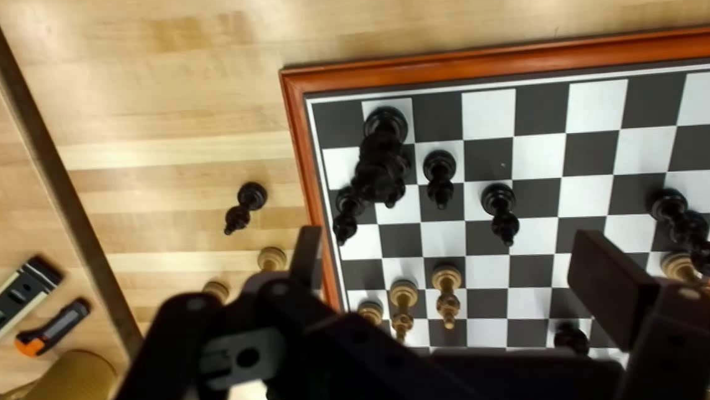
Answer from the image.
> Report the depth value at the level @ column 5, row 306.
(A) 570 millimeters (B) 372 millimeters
A
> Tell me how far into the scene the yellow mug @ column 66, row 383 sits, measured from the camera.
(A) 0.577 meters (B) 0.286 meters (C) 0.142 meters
A
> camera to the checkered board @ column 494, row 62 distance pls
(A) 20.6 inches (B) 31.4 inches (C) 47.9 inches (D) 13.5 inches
D
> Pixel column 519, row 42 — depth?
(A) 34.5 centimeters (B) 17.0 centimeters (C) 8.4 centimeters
A
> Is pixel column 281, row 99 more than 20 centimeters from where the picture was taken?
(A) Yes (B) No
A
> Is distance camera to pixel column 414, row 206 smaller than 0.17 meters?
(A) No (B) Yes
A
